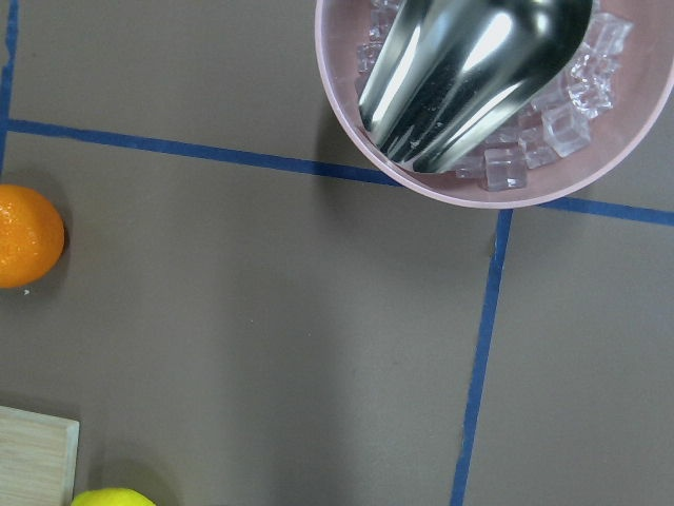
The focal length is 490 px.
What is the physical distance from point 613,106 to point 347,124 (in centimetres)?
16.9

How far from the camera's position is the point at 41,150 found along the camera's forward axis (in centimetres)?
39.0

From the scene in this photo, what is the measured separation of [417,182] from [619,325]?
8.05 inches

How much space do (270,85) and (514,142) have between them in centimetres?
18.6

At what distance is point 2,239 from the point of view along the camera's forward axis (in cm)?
34.4

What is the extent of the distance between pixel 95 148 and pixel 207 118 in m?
0.095

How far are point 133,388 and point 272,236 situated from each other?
170mm

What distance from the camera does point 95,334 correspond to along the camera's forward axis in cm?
39.7

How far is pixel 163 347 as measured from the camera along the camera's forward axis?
39.4 cm

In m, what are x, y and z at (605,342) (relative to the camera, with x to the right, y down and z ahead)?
(0.204, 0.069, 0.370)

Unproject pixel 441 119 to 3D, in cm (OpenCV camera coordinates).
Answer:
(6.5, -8.2, 30.3)

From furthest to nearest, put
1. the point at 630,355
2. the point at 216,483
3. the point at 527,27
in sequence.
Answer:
1. the point at 216,483
2. the point at 630,355
3. the point at 527,27

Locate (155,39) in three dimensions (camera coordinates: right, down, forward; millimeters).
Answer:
(-142, -165, 379)

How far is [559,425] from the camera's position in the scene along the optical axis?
0.376 m

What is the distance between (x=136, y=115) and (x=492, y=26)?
27.0cm

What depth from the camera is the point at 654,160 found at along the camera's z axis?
1.182 ft

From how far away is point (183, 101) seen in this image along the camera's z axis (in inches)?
14.98

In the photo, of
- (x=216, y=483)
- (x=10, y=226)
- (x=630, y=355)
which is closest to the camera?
(x=10, y=226)

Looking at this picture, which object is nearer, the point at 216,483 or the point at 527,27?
the point at 527,27

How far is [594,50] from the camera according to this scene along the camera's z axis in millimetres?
307

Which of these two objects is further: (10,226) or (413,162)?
(10,226)

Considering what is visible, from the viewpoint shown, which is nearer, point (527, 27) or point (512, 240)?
point (527, 27)

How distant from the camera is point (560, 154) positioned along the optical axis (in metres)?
0.312
